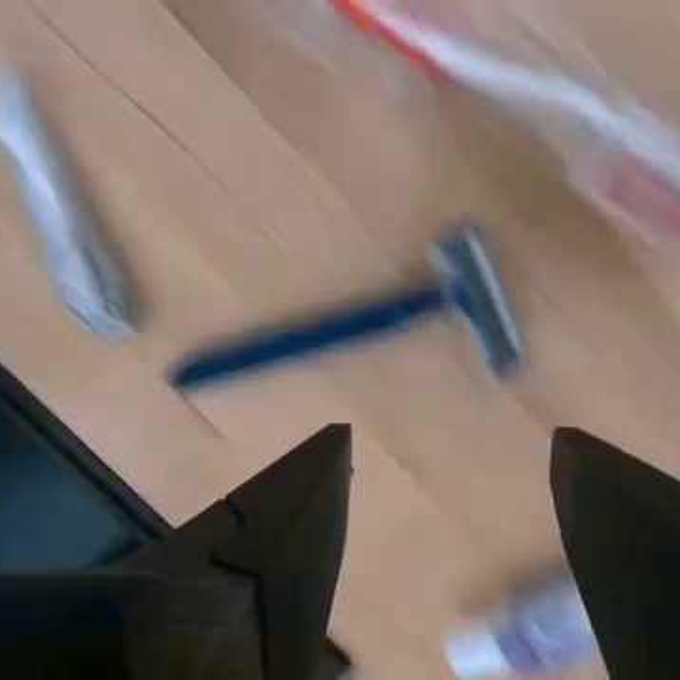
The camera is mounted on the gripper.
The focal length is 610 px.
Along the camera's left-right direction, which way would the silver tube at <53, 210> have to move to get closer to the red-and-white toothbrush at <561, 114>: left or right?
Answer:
right
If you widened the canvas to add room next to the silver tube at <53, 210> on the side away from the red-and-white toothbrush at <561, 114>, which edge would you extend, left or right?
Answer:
left
